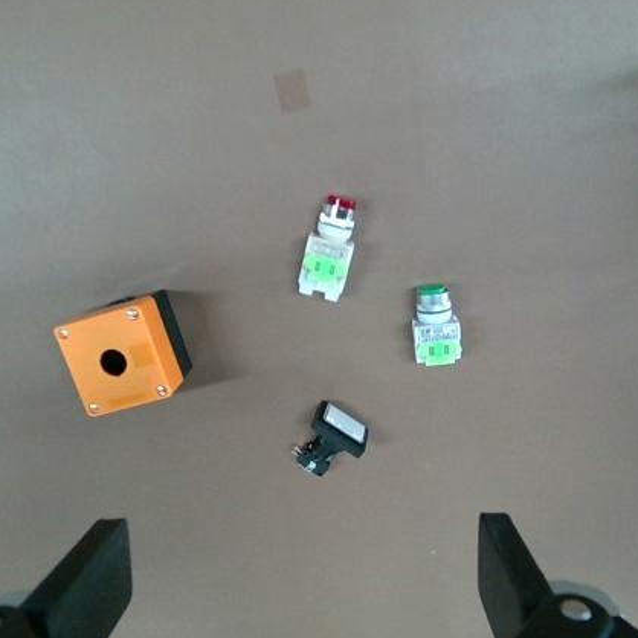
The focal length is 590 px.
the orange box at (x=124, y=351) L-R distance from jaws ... 16 centimetres to the left
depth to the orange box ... 45 centimetres
